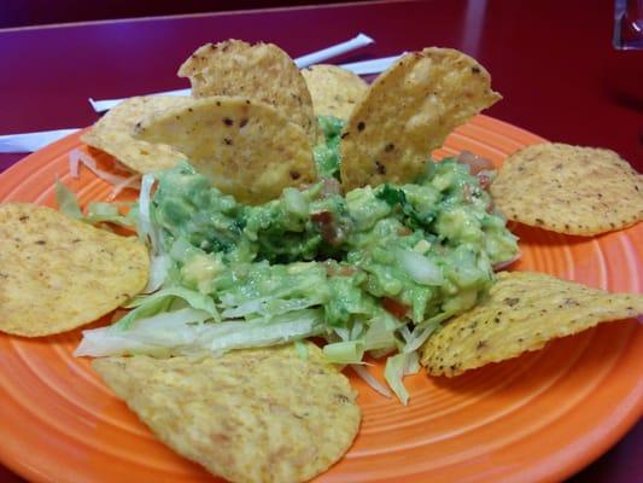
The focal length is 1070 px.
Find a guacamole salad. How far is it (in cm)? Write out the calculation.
Location: (310, 267)
Edge pixels: (86, 332), (513, 242)
Size in the image = sqrt((513 - 86)^2 + (332 - 242)^2) = 436 px
Real size: about 14.8 cm
Depth = focal length * real size / size in the image = 1070 * 14.8 / 436 = 36.3 cm
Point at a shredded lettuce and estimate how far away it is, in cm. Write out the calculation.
Location: (197, 335)
Edge pixels: (81, 342), (322, 325)
Size in the image = sqrt((322 - 81)^2 + (342 - 325)^2) = 242 px
Real size: about 8.0 cm
Depth = focal length * real size / size in the image = 1070 * 8.0 / 242 = 35.4 cm
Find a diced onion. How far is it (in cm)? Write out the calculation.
Location: (420, 268)
Edge pixels: (398, 252), (442, 283)
Size in the image = sqrt((442 - 398)^2 + (283 - 252)^2) = 54 px
Real size: about 1.8 cm
Depth = focal length * real size / size in the image = 1070 * 1.8 / 54 = 35.7 cm
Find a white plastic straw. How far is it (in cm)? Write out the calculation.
Location: (299, 63)
Edge pixels: (94, 109), (372, 41)
Size in the image = sqrt((372 - 94)^2 + (109 - 41)^2) = 286 px
Real size: about 15.5 cm
Depth = focal length * real size / size in the image = 1070 * 15.5 / 286 = 58.0 cm
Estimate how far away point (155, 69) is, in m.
0.578
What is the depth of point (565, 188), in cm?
41.3
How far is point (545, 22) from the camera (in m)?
0.687
